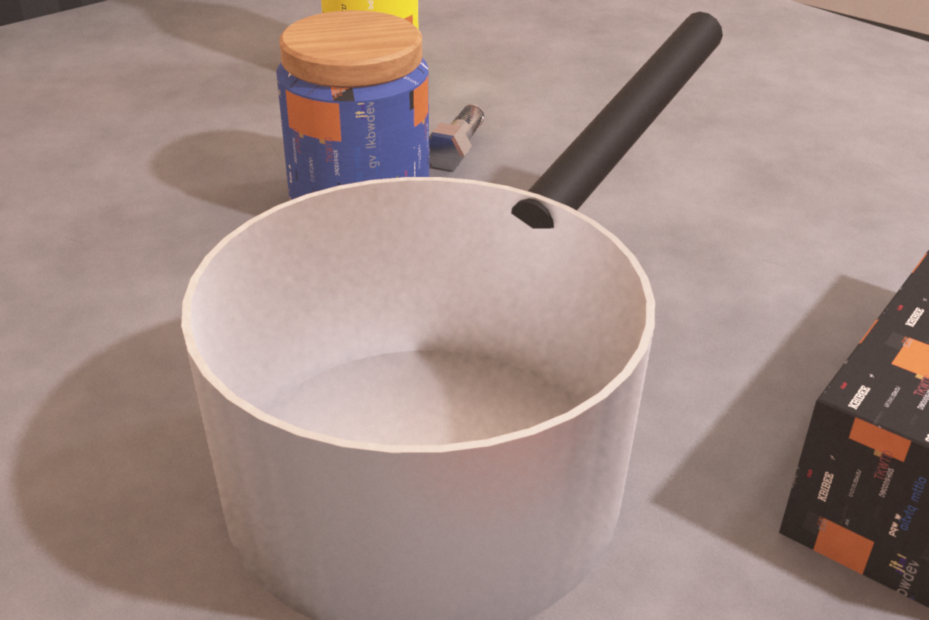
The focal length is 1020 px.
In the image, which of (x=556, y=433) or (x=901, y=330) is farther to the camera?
(x=901, y=330)

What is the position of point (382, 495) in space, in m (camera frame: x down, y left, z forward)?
(0.057, 0.025, 0.317)

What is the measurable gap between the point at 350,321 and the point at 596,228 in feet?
0.420

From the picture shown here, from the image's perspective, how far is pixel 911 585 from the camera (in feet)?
1.234

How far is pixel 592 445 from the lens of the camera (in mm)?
335

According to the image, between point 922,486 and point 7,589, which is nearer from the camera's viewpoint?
point 922,486

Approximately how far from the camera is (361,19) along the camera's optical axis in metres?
0.567

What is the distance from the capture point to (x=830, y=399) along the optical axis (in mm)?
363

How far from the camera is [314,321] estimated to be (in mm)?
459

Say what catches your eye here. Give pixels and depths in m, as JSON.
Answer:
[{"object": "jar", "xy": [353, 100], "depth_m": 0.527}]

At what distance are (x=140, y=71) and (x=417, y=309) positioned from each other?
0.404 meters

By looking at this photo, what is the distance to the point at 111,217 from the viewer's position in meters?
0.594

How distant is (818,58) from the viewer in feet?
2.626

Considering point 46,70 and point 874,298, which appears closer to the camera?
point 874,298

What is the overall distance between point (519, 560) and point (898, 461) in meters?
0.136

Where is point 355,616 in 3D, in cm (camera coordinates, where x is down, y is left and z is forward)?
(10.7, 3.8, 35.8)

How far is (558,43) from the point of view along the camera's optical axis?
81.8cm
